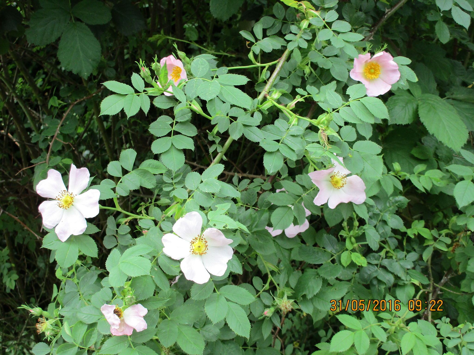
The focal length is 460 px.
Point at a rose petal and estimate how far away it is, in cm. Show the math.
Location: (70, 224)
Opposite edges: (59, 239), (80, 212)
Apparent span = √((80 − 59)² + (239 − 212)²) = 34 px
True span ≈ 2.4 cm
Depth = focal length × true span ÷ apparent span = 460 × 2.4 ÷ 34 = 32.5 cm
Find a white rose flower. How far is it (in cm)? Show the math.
Location: (198, 249)
Opposite edges: (174, 225), (223, 273)
Apparent span = √((223 − 174)² + (273 − 225)²) = 69 px
True span ≈ 4.8 cm
Depth = focal length × true span ÷ apparent span = 460 × 4.8 ÷ 69 = 32.0 cm
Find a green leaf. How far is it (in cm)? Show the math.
Location: (442, 121)
Opposite edges: (420, 96), (462, 145)
Apparent span = √((462 − 420)² + (145 − 96)²) = 65 px
True span ≈ 6.5 cm
Depth = focal length × true span ÷ apparent span = 460 × 6.5 ÷ 65 = 46.0 cm
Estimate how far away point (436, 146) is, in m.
0.512
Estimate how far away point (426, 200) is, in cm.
53.4
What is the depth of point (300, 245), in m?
0.441
